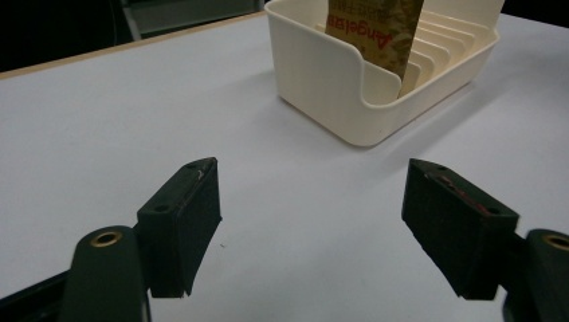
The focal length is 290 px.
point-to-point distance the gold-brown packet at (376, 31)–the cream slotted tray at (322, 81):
2 inches.
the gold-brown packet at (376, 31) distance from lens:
9 inches.
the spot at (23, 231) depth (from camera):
8 inches.
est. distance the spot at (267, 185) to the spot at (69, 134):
8 inches.
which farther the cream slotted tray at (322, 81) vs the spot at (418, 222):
The cream slotted tray at (322, 81).
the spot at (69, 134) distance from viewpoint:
11 inches.
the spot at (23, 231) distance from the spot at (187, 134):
5 inches.
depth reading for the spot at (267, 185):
9 inches.
